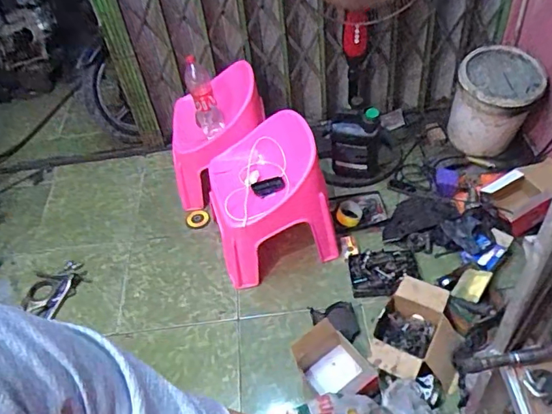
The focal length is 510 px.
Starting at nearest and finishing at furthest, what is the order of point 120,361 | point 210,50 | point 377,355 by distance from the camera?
point 120,361
point 377,355
point 210,50

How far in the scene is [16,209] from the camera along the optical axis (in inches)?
81.72

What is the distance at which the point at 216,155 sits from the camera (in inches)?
70.21

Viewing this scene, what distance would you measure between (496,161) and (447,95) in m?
0.34

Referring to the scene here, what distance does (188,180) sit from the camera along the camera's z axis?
6.232ft

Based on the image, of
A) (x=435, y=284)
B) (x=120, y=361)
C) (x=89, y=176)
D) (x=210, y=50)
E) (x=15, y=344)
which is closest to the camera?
(x=15, y=344)

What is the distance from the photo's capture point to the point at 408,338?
1473mm

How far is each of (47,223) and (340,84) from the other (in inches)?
51.12

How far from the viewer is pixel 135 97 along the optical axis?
2.12 m

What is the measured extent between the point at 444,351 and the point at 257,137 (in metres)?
0.88

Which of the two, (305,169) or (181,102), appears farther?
(181,102)

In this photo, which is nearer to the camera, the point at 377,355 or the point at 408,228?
the point at 377,355

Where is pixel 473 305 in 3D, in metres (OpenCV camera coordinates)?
(0.562, 0.281, 1.451)

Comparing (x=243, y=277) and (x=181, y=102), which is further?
(x=181, y=102)

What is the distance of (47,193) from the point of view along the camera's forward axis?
210.3cm

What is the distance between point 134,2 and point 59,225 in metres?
0.91

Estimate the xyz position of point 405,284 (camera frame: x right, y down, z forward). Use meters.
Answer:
(0.377, 0.227, 1.486)

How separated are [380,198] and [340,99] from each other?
53.6 centimetres

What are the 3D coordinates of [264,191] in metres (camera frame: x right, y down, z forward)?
(-0.037, -0.051, 1.688)

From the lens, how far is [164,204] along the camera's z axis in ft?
6.64

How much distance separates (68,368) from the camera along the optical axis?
256 mm

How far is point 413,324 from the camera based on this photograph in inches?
58.52

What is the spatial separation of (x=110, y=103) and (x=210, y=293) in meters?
1.05
